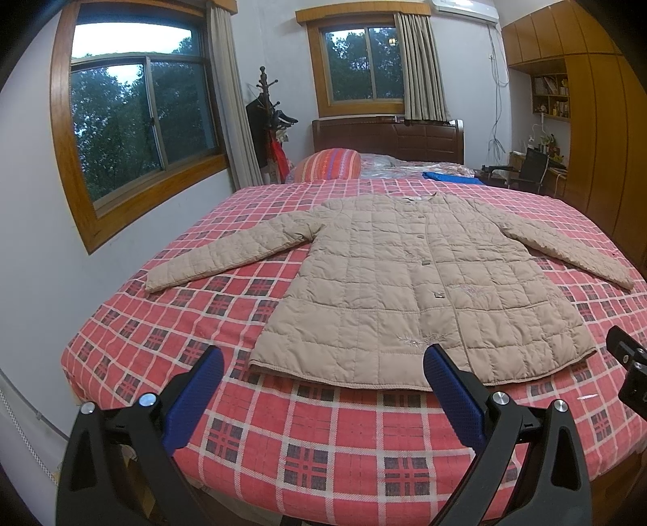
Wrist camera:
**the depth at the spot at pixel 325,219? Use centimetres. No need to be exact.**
~55 cm

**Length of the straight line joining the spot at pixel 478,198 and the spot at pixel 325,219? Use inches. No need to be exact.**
~21 in

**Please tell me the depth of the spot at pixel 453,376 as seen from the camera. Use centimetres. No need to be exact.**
~8 cm

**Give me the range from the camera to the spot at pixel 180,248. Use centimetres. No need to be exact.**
~61 cm

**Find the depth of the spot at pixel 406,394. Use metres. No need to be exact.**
~0.22 m

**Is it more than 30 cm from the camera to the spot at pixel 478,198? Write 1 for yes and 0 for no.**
1

